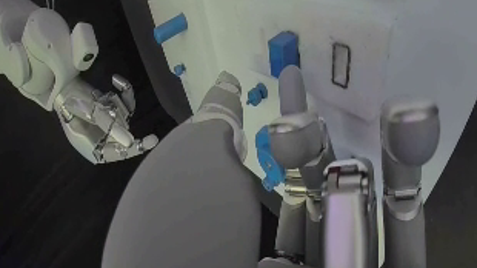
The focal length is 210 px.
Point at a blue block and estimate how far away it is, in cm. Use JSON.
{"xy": [282, 48], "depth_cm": 12.0}
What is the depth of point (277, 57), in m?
0.12
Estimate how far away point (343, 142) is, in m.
0.16
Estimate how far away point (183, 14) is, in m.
0.20
